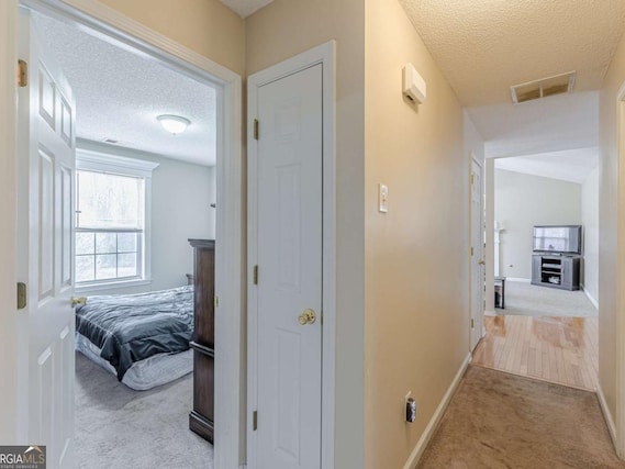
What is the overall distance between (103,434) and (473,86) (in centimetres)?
365

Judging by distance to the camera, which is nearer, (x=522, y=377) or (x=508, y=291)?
(x=522, y=377)

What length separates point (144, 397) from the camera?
8.49 ft

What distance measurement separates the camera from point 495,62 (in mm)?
2030

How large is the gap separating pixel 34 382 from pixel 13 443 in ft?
1.06

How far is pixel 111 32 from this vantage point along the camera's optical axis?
1.19 m

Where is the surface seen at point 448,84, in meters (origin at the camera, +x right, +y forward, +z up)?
(1.06, 2.34, 1.17)

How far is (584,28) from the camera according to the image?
1667mm

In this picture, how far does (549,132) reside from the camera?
10.9 feet

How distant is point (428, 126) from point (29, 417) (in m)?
2.36

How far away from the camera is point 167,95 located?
2890 mm

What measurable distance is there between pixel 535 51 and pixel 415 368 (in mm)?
2108

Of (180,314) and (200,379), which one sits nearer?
(200,379)

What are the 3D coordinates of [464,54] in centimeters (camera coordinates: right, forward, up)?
(99, 196, 117)

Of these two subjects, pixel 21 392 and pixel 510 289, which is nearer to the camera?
pixel 21 392

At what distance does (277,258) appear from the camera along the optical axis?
153 cm

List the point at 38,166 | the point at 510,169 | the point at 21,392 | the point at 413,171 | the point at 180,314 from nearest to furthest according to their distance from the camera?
1. the point at 21,392
2. the point at 38,166
3. the point at 413,171
4. the point at 180,314
5. the point at 510,169

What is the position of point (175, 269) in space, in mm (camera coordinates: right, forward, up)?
(-2352, 5433, -606)

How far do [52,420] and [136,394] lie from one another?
1.34 meters

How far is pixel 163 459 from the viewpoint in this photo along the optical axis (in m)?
1.87

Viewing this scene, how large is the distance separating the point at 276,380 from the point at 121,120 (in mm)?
3463

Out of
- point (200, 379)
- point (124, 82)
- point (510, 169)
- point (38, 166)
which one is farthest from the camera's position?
point (510, 169)

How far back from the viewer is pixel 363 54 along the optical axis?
4.06 ft
